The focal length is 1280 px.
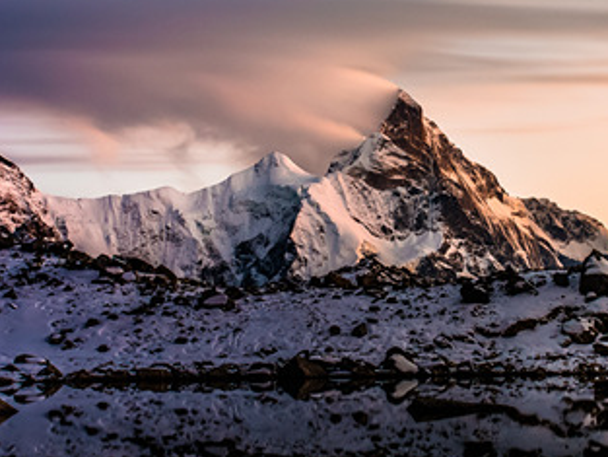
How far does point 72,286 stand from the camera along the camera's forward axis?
76.6 meters

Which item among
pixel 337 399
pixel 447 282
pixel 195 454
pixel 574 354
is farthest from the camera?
pixel 447 282

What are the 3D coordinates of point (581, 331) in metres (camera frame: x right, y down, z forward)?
(13.89, 5.15, 63.20)

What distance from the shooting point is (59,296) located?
245 ft

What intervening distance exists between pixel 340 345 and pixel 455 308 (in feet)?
24.9

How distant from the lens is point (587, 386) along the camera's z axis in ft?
169

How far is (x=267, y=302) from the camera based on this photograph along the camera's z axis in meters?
74.1

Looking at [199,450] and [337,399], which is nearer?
[199,450]

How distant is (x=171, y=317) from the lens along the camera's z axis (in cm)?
7130

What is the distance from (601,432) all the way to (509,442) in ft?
11.9

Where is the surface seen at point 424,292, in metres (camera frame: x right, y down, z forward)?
(7.00, 3.73, 73.97)

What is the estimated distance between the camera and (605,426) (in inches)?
1296

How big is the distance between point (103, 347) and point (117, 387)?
10.5m

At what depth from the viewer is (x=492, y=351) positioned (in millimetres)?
62936

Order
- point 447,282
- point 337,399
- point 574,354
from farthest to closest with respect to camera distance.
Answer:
point 447,282 → point 574,354 → point 337,399

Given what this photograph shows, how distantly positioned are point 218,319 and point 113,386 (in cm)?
1437

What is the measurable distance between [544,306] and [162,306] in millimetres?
21764

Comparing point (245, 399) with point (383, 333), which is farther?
point (383, 333)

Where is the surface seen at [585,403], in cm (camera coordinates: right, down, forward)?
(931, 578, 4169)

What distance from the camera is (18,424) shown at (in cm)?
3695

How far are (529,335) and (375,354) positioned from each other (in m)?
7.94

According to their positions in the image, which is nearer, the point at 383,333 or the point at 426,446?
the point at 426,446

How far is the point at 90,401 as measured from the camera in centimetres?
4636
